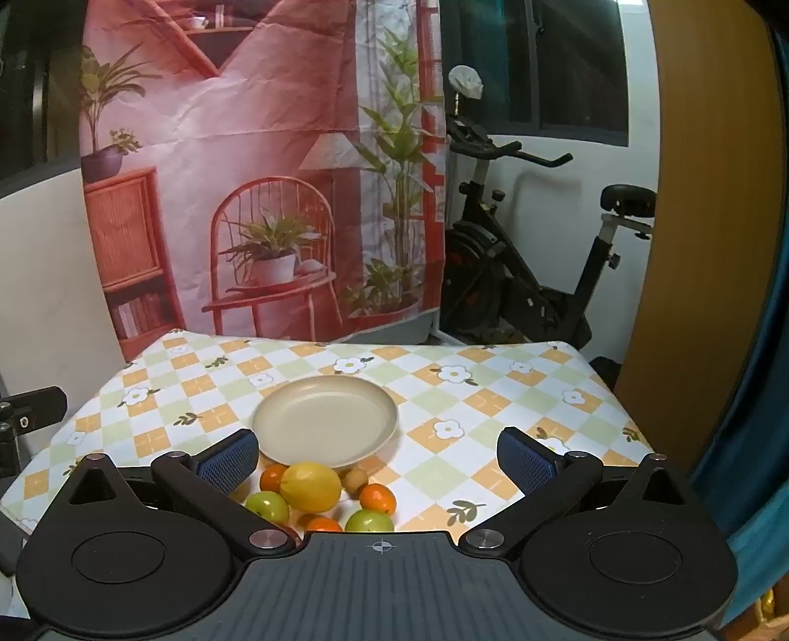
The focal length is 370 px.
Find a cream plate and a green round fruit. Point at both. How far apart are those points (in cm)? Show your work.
Cream plate: pixel (333, 421), depth ≈ 49.8 cm
Green round fruit: pixel (365, 519), depth ≈ 31.3 cm
Gap across the image ≈ 7.4 cm
Depth gap = 49.8 - 31.3 = 18.5 cm
Distance = √(gap across the image² + depth gap²) = √(7.4² + 18.5²) = 19.9 cm
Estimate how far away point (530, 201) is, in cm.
146.0
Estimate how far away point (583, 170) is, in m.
1.197
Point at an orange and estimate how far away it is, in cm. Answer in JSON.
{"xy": [376, 497], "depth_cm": 34.9}
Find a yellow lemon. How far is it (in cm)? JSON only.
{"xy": [308, 486], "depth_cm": 34.3}
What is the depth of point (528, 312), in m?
1.342
